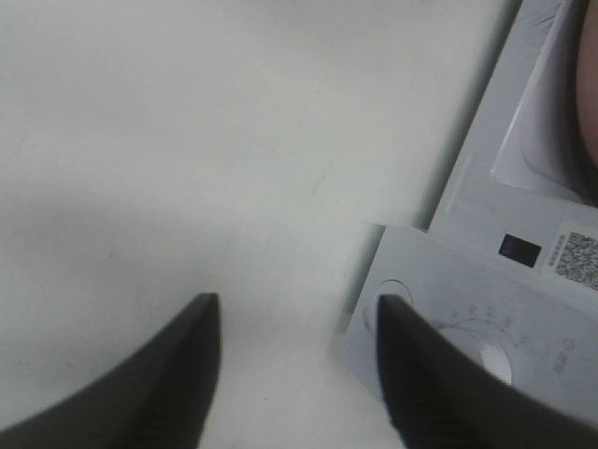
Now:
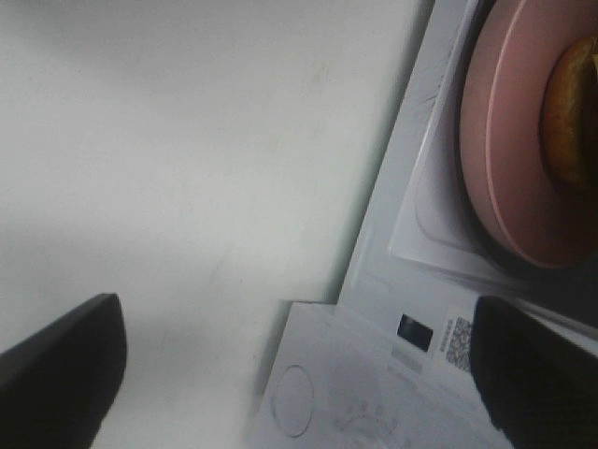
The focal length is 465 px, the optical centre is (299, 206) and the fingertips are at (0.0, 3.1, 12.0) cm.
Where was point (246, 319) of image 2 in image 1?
[339, 238]
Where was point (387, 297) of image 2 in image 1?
[488, 219]
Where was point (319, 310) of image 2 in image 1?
[416, 229]
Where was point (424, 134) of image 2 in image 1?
[538, 57]
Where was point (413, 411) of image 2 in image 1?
[528, 310]
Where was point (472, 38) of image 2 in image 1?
out of view
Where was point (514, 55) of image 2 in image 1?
out of view
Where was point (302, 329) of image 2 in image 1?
[397, 248]
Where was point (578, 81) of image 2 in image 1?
out of view
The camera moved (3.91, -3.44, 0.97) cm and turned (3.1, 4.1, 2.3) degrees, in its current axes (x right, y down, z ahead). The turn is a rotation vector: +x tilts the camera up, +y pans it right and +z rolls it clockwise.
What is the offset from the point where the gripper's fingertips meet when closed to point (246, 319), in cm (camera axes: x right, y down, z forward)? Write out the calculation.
Same point in image 1: (339, 238)
Lens distortion: small
With the camera's turn undone = (339, 238) rotated by (-3.1, -4.1, -2.3) degrees = (308, 262)
Disparity in x = 308 − 246 = 62 px
Pixels from centre = 308 − 299 = 9 px
Depth = (focal length × move right − pixels from centre × move ahead) ÷ disparity = (465 × 3.91 − 9 × 0.97) ÷ 62 = (1818.15 − 8.73) ÷ 62 = 1809.42 ÷ 62 = 29.2 cm
Right of the camera = (x − centre x) × depth ÷ focal length = (246 − 299) × 29.2 ÷ 465 = -3.3 cm
Down from the camera = (y − centre y) × depth ÷ focal length = (319 − 206) × 29.2 ÷ 465 = 7.1 cm
Offset = (right, down, depth) − fingertips = (-3.3, 7.1, 29.2) − (0.0, 3.1, 12.0) = (-3.3, 4.0, 17.2) cm
If I closed now, would that point be between the fingertips? no
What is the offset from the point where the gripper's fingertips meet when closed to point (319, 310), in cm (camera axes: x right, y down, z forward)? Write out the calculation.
Same point in image 1: (416, 229)
Lens distortion: small
With the camera's turn undone = (416, 229) rotated by (-3.1, -4.1, -2.3) degrees = (383, 250)
Disparity in x = 383 − 319 = 64 px
Pixels from centre = 383 − 299 = 84 px
Depth = (focal length × move right − pixels from centre × move ahead) ÷ disparity = (465 × 3.91 − 84 × 0.97) ÷ 64 = (1818.15 − 81.48) ÷ 64 = 1736.67 ÷ 64 = 27.1 cm
Right of the camera = (x − centre x) × depth ÷ focal length = (319 − 299) × 27.1 ÷ 465 = 1.2 cm
Down from the camera = (y − centre y) × depth ÷ focal length = (310 − 206) × 27.1 ÷ 465 = 6.1 cm
Offset = (right, down, depth) − fingertips = (1.2, 6.1, 27.1) − (0.0, 3.1, 12.0) = (1.2, 3.0, 15.1) cm
If I closed now, would that point be between the fingertips? no
